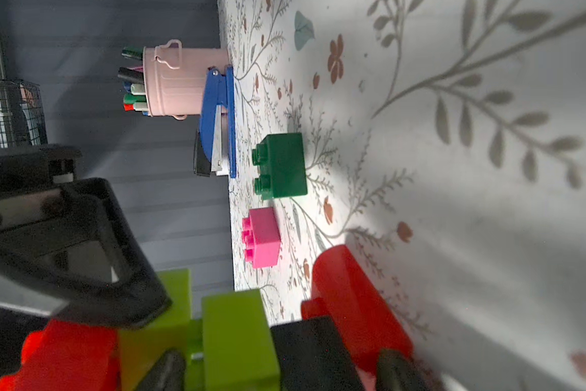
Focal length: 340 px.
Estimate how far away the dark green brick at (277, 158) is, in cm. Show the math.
Actual span: about 3.1 cm
Endpoints: (276, 134), (281, 197)
Span in pixels = sqrt((281 - 276)^2 + (197 - 134)^2) = 63 px
Depth = focal length * actual span / span in pixels = 340 * 3.1 / 63 = 16.7 cm
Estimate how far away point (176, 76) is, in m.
0.467
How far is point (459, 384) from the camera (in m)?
0.080
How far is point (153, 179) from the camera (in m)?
0.651
